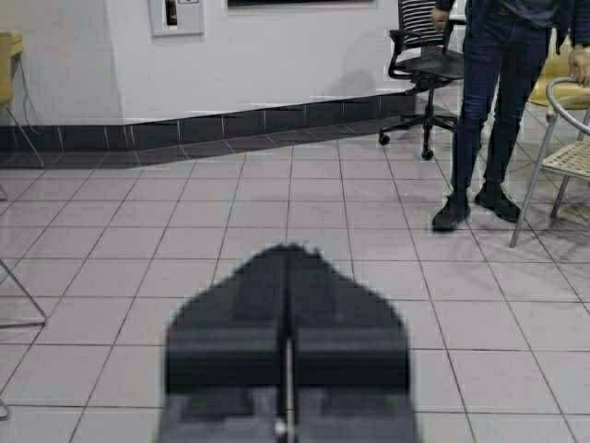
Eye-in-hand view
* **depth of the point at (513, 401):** 1.71 m.
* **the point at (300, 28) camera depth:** 3.31 m.
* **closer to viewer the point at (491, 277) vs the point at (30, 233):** The point at (491, 277).
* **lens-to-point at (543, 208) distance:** 2.72 m.
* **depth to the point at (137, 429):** 1.66 m.
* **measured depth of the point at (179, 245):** 2.48 m.
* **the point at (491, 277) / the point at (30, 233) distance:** 1.89 m.
